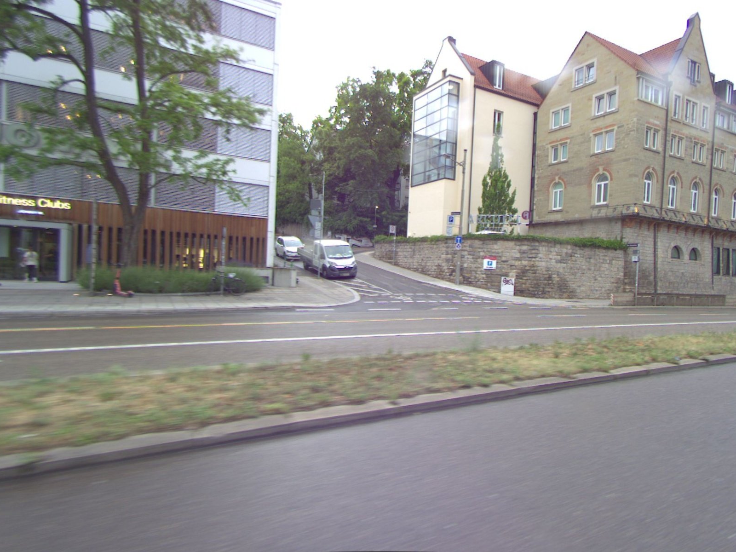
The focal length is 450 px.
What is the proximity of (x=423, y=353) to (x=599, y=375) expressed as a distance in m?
2.63

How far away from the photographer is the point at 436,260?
3200 centimetres

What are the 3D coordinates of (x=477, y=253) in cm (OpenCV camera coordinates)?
(725, -141, 2970)

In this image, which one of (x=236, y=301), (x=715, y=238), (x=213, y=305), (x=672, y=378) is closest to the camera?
(x=672, y=378)

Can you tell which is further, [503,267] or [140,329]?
[503,267]

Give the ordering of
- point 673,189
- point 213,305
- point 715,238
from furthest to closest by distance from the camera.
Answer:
1. point 715,238
2. point 673,189
3. point 213,305

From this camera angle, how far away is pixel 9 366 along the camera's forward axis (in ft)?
21.5

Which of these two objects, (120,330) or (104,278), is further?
(104,278)

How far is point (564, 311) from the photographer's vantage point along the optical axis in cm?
1888

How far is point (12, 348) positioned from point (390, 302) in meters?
13.6

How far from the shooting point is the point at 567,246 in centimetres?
3015

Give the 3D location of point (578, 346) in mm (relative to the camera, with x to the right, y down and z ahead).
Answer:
(4005, 1285, 8458)

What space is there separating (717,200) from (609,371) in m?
42.3

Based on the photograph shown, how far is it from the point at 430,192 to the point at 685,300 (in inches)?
823

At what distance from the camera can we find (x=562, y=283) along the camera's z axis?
2990 cm

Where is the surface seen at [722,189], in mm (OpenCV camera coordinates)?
(31241, -7297, 38907)

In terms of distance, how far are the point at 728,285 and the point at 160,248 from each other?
4625cm

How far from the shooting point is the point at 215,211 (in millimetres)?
26959

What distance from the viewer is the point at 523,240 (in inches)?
1135

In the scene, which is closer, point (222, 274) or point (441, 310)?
point (441, 310)

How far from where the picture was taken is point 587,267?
31.0 meters

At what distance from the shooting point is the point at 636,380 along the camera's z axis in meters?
6.60

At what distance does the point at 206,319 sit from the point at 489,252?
821 inches
